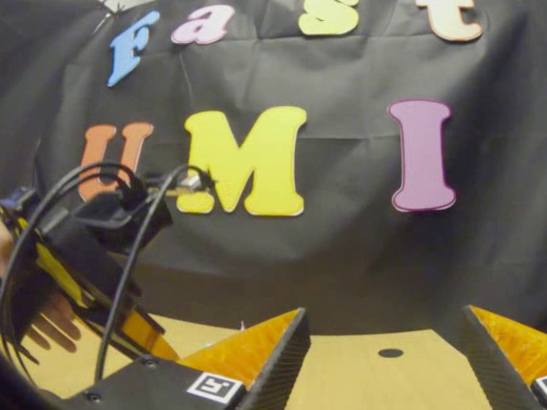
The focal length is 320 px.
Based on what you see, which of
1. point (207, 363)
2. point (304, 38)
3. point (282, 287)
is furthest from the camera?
point (304, 38)

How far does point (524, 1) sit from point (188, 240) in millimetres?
1328

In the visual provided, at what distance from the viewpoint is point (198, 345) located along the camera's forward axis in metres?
0.636

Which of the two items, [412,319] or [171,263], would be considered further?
[171,263]

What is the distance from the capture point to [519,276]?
53.4cm

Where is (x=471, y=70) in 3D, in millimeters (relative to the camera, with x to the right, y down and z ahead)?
(503, -413, 619)

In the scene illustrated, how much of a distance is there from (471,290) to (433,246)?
0.160 meters

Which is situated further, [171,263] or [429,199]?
[171,263]

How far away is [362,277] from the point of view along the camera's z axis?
2.220ft

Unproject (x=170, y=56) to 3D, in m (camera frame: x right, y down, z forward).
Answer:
(-0.423, -0.558, 0.949)

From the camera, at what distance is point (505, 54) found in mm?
584

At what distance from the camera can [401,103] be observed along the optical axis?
0.680 meters

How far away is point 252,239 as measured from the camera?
2.443 ft

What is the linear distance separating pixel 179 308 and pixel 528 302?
0.889m

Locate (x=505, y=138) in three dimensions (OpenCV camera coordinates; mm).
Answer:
(562, -184, 584)

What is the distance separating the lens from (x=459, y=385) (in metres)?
0.352

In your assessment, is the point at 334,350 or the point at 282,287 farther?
the point at 282,287

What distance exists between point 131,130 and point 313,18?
72.3 centimetres

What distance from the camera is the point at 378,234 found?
668 millimetres

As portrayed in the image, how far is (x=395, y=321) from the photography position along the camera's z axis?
65.8 cm

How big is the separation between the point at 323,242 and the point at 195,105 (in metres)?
0.578

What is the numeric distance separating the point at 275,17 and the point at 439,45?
567mm

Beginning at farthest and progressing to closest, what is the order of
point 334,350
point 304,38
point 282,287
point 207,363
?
point 304,38 > point 282,287 > point 334,350 > point 207,363
